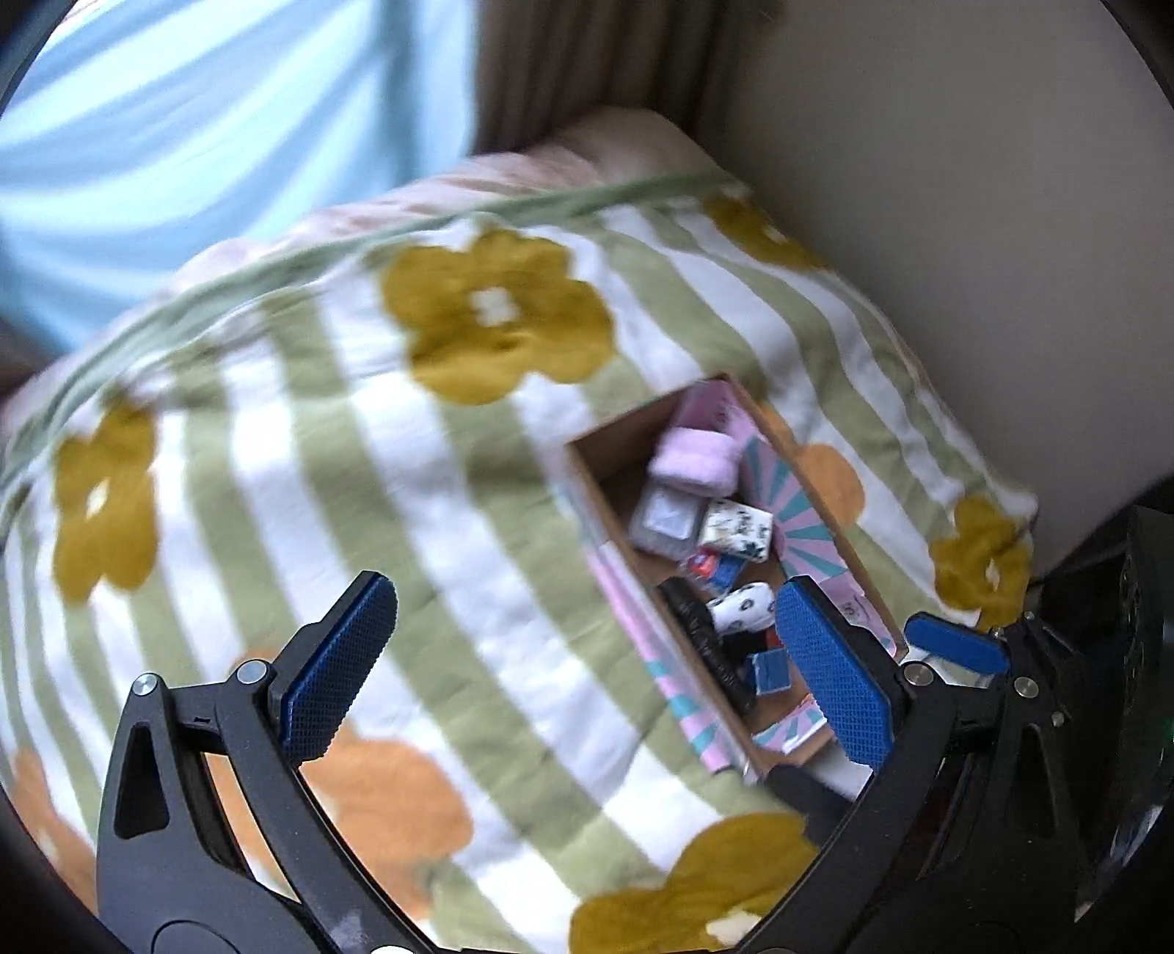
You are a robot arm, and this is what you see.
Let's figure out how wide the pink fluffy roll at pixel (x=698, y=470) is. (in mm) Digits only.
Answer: 77
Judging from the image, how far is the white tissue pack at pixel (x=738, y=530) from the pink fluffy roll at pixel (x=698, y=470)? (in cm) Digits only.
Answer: 6.9
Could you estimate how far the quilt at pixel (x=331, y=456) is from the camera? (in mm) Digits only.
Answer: 371
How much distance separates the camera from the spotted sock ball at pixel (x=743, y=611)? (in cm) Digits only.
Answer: 36.8
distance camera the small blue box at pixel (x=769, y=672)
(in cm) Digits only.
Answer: 34.0
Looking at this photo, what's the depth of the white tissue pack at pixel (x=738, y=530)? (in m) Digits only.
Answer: 0.389
